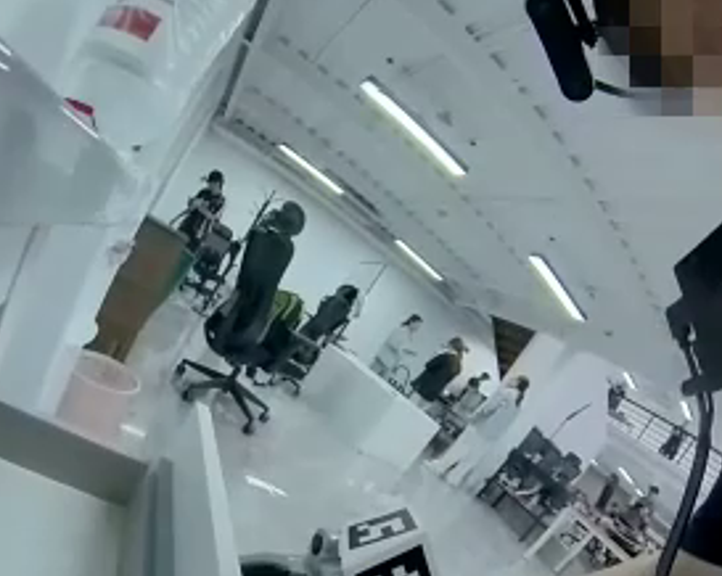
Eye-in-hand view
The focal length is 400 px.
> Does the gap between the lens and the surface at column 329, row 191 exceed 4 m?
yes
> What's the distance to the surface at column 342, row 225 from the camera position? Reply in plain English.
It's about 6.31 m away.
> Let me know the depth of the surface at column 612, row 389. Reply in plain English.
5.88 m or so.
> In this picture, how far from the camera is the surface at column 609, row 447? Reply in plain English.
I'd estimate 5.55 m.
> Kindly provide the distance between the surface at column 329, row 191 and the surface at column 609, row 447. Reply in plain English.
roughly 5.69 m
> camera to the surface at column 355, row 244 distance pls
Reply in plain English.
Approximately 6.38 m.
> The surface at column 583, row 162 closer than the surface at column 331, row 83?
yes
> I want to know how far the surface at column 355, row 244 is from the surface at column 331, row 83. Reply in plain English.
Around 2.51 m, point to point.
